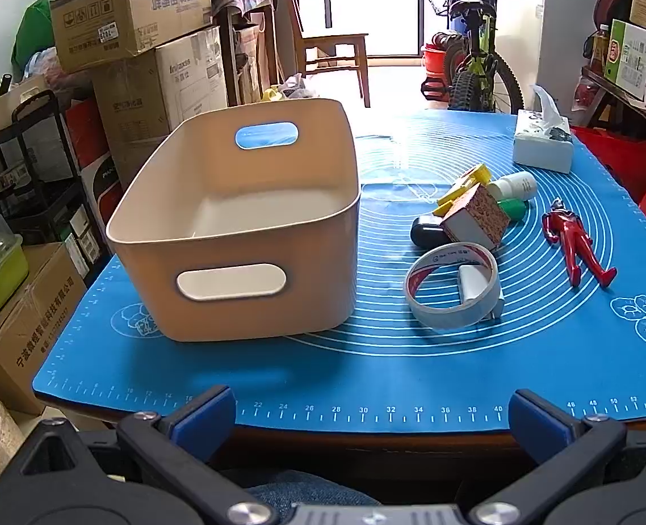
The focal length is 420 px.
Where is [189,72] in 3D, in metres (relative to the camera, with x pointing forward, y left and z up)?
(1.107, 0.400, 0.550)

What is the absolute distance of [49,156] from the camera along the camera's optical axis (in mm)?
1051

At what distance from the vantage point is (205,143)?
51.6cm

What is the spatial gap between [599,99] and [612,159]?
0.279 m

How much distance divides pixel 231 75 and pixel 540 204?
4.065 feet

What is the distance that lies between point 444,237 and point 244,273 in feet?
0.669

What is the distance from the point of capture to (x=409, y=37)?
2996 millimetres

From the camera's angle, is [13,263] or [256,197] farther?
[13,263]

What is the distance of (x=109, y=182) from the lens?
1.205m

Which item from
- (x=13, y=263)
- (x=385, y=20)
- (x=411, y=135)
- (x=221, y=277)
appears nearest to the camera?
(x=221, y=277)

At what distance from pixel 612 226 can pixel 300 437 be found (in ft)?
1.458

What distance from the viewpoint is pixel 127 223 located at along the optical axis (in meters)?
0.332

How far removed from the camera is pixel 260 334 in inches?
13.52

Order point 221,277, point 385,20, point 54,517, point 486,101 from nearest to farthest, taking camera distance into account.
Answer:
point 54,517, point 221,277, point 486,101, point 385,20

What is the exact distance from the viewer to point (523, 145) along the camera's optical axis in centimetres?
55.5

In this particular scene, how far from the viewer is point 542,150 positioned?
21.44 inches

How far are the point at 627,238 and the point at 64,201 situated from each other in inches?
50.05

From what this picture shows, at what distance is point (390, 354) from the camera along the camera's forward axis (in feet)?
1.080

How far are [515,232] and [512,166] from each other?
0.604 ft

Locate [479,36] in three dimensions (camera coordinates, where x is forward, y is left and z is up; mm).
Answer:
(1044, -429, 666)

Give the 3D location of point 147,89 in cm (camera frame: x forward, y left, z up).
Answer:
(100.9, 48.3, 46.6)

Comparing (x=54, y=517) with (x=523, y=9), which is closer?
(x=54, y=517)

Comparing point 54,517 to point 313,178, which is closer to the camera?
point 54,517
